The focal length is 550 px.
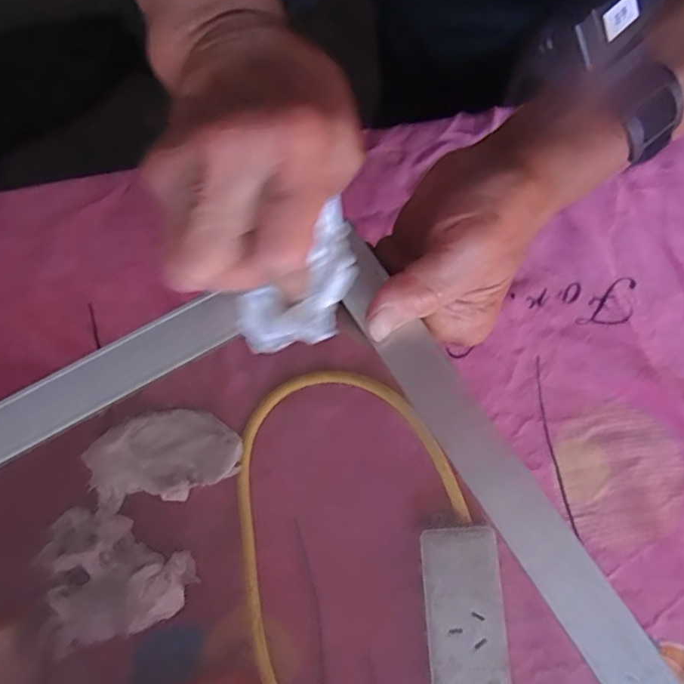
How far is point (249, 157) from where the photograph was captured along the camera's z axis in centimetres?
21.7

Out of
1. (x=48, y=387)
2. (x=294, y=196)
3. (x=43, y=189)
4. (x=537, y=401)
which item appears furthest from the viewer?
(x=43, y=189)

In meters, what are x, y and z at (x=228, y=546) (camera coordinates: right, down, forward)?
(-0.085, 0.155, 0.413)

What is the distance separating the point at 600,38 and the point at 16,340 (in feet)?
1.43

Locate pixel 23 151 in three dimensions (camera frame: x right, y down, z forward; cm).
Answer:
(-72.0, -43.0, 128.3)

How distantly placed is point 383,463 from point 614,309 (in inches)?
8.57

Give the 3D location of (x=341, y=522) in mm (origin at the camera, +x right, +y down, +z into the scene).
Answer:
(0, 134, 404)

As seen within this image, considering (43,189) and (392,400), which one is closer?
(392,400)

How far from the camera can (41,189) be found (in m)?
0.47

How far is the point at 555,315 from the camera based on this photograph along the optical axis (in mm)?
432

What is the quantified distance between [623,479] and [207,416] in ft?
1.03

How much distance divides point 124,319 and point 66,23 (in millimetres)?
1227

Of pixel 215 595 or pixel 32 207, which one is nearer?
pixel 215 595

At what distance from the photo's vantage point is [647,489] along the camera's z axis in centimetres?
40.0

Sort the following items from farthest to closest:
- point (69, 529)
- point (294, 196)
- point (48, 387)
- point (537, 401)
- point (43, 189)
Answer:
point (43, 189) > point (537, 401) > point (69, 529) > point (48, 387) > point (294, 196)

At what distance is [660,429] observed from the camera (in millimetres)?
409

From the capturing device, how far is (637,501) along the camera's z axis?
1.309 feet

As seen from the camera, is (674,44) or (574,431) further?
(574,431)

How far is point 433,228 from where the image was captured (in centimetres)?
27.4

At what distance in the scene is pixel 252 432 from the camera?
418 mm

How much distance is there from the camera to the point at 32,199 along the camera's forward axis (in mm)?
460

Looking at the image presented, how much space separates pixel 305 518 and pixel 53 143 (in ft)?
4.11

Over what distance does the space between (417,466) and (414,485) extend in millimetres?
13
